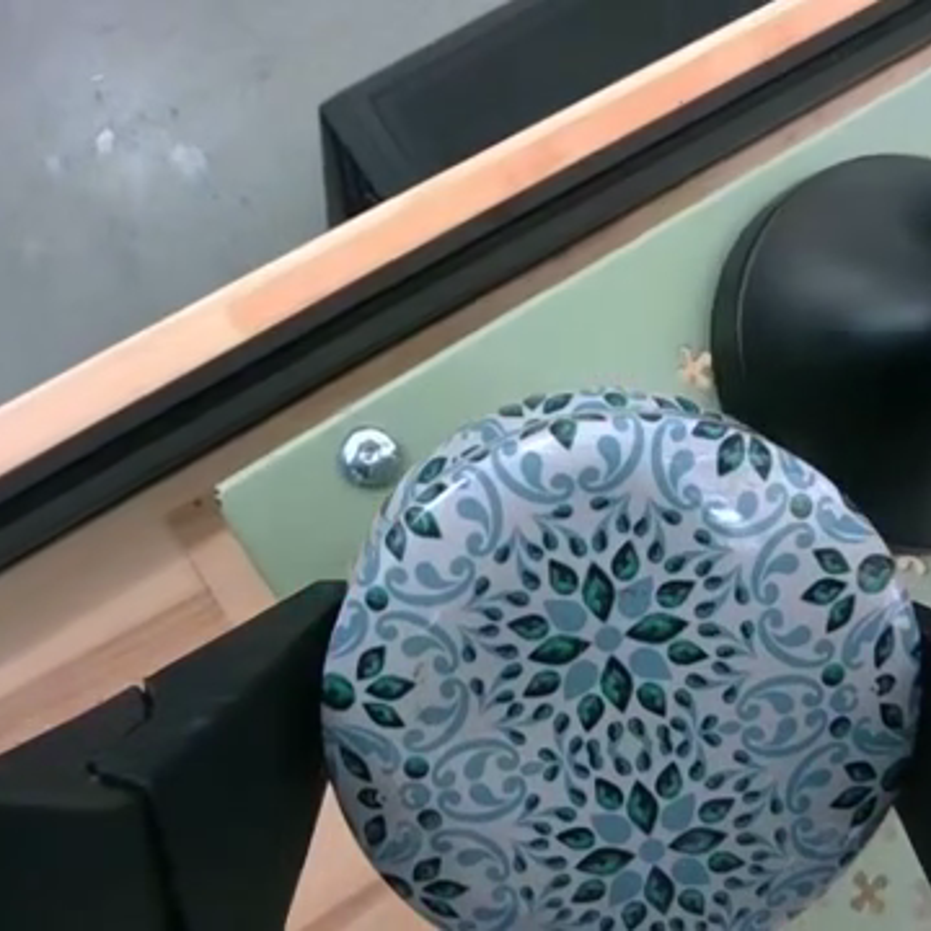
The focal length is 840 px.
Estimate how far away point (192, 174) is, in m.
1.058
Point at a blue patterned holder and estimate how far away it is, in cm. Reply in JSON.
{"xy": [624, 676], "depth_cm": 8.9}
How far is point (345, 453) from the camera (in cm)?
12.6
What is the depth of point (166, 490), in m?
0.251
